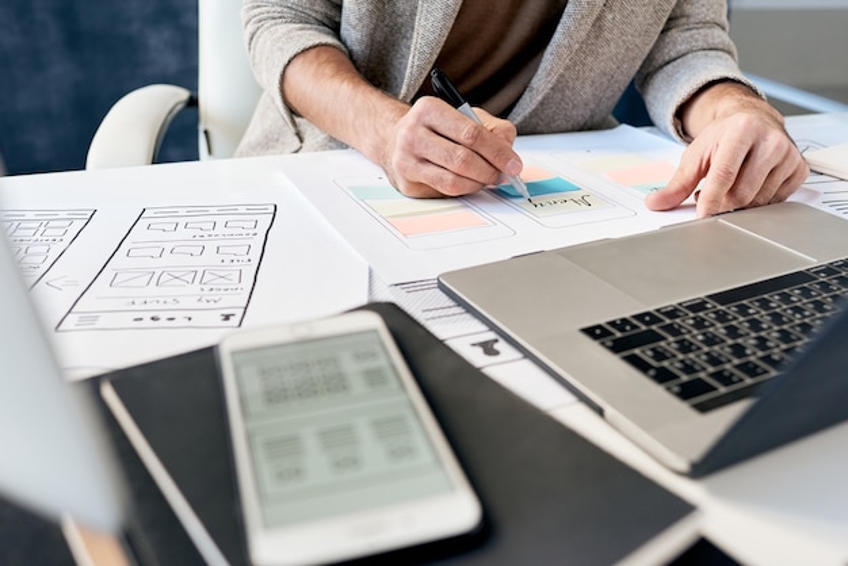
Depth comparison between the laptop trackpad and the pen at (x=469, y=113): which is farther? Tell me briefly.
The pen, by depth.
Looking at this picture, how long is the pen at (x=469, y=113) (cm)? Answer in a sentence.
That's around 12.4 cm.
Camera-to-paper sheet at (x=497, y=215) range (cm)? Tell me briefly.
82.0 cm, roughly.
